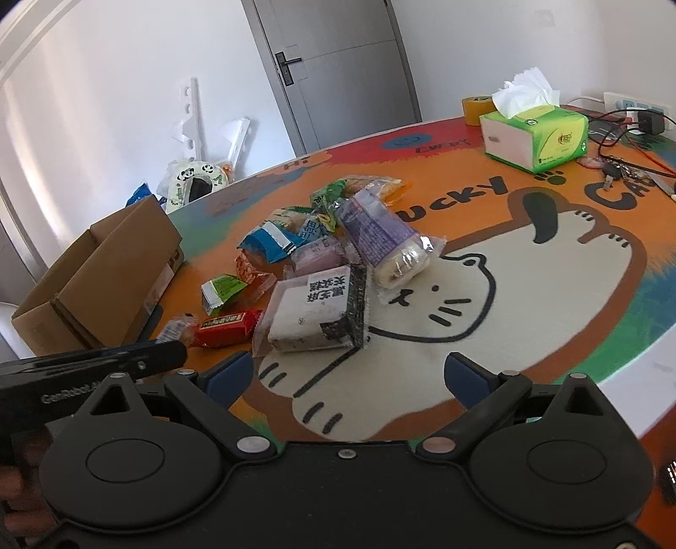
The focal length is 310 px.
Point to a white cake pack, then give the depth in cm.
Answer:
(317,314), 18.5 cm

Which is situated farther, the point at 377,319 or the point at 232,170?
the point at 232,170

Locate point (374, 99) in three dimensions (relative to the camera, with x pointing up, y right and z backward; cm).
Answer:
(114.6, 16.9, -177.3)

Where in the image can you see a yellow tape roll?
[475,108]

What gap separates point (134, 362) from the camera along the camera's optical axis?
142 millimetres

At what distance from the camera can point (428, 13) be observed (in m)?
1.079

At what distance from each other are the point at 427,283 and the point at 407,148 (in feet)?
1.135

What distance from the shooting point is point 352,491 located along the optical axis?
45 millimetres

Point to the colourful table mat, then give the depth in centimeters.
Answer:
(529,296), 18.5 centimeters

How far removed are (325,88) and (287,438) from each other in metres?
1.987

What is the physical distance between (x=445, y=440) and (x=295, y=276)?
0.648ft

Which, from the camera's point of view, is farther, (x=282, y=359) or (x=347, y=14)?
(x=347, y=14)

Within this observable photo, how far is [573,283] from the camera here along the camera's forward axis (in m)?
0.180

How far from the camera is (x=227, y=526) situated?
3.5 cm

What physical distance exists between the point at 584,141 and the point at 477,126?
0.244 metres

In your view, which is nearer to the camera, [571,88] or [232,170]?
[571,88]

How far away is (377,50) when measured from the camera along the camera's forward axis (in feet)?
5.180

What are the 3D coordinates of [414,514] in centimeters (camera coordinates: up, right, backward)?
(-3.7, 1.1, -3.9)

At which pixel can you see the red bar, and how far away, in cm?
(226, 330), 21.5 cm

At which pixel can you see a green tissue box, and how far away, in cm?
[537,136], 27.7 cm

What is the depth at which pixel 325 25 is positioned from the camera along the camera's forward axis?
4.742 feet

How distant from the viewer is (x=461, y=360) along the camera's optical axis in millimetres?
114
